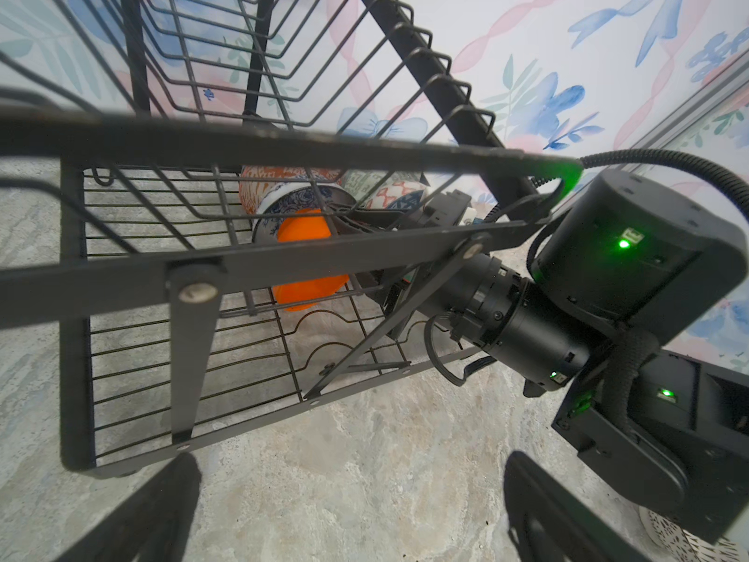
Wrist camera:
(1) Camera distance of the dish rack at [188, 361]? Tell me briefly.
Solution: 4.2 inches from the camera.
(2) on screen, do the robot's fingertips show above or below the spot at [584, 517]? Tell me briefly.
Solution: The robot's fingertips appear above the spot at [584, 517] in the image.
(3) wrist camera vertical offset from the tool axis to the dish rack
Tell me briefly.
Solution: Should be 0.8 inches up.
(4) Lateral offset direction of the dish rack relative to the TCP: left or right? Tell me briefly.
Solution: Left, that's it.
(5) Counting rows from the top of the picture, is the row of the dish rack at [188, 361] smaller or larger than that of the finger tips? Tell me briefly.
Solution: The row number is smaller for the dish rack at [188, 361].
